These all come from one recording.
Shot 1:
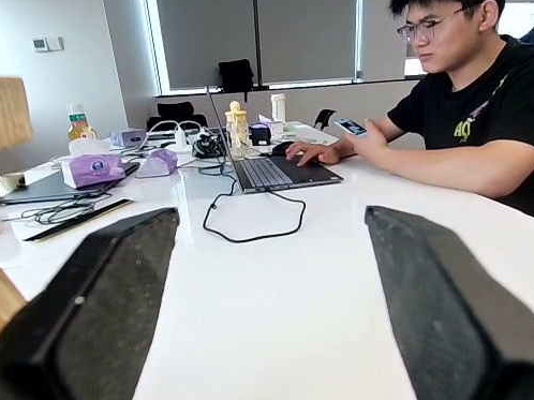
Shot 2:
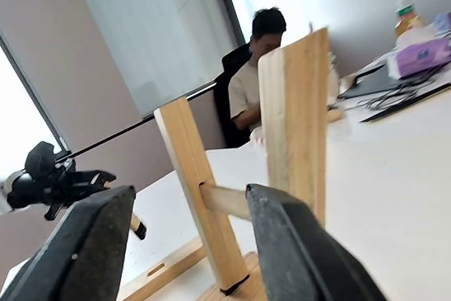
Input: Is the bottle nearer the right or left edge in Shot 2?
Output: right
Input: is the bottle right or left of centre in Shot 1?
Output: left
